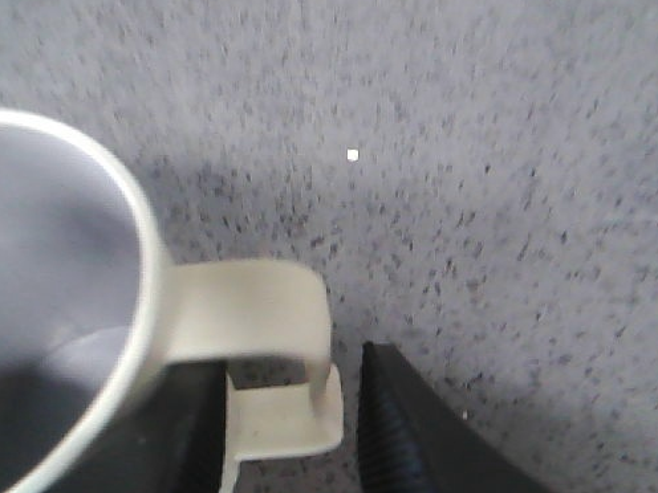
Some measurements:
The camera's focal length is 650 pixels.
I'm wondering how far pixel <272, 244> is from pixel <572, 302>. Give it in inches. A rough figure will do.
4 inches

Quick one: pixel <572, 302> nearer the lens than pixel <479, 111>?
yep

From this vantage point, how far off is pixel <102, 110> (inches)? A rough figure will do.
10 inches

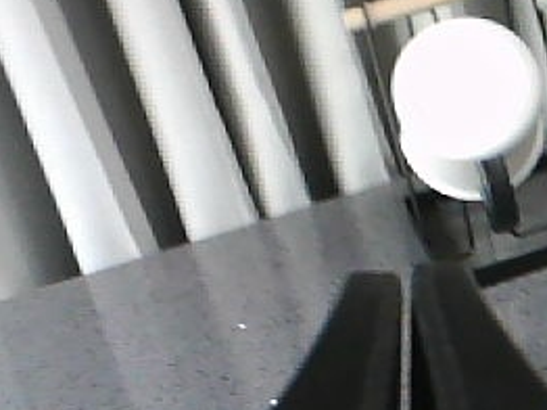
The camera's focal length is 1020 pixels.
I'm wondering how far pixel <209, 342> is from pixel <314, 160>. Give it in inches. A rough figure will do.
8 inches

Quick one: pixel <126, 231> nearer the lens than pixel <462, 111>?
nope

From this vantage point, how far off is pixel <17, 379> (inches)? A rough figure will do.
29 inches

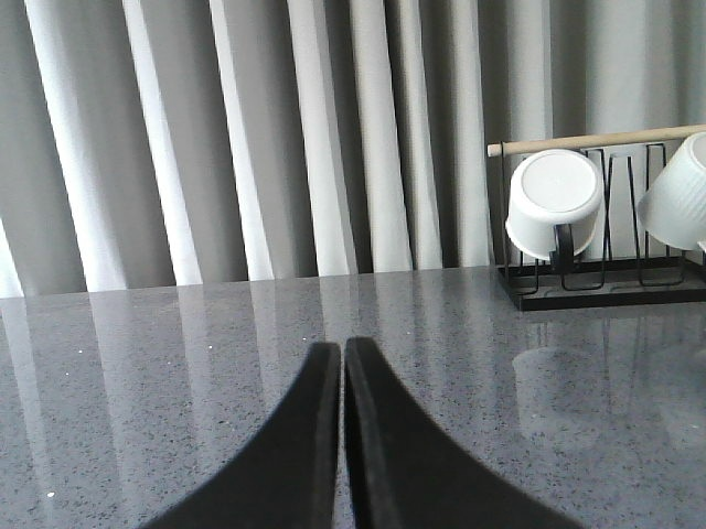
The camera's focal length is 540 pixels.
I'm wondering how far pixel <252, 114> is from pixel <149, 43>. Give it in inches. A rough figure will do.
7 inches

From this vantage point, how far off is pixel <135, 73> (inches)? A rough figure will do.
32 inches

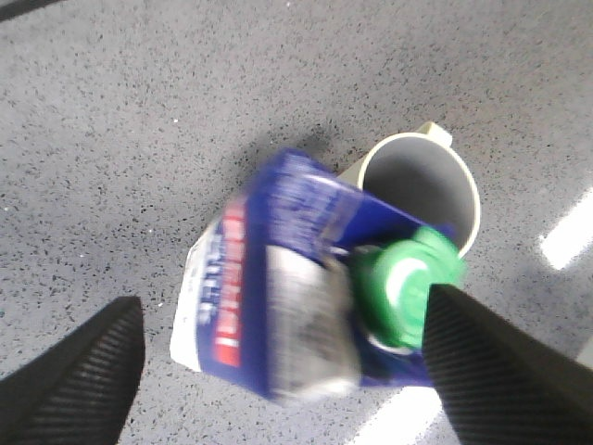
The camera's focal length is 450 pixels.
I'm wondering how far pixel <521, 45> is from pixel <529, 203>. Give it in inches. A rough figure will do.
7 inches

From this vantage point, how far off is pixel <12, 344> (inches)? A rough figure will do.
11 inches

